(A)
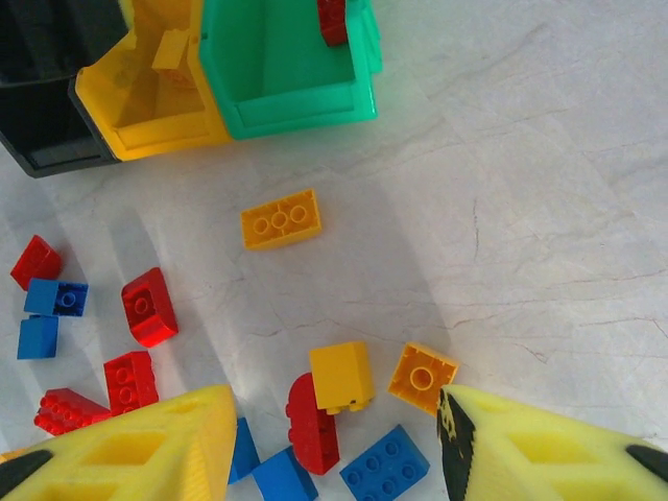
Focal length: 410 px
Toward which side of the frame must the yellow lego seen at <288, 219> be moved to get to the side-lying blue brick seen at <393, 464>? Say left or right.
right

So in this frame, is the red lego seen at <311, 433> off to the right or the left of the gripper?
left

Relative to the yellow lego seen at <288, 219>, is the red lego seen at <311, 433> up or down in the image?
down

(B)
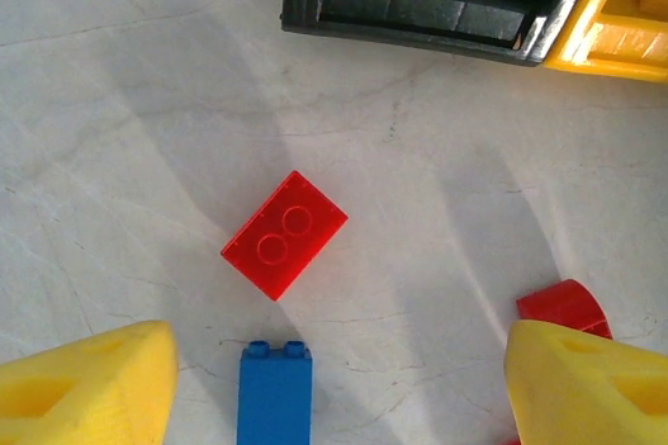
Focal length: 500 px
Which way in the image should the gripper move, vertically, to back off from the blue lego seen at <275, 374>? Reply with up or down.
up

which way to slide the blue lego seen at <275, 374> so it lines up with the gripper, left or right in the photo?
right

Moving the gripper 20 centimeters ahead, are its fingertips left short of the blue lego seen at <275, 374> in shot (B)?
no

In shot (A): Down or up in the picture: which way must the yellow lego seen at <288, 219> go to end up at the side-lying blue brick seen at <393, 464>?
down

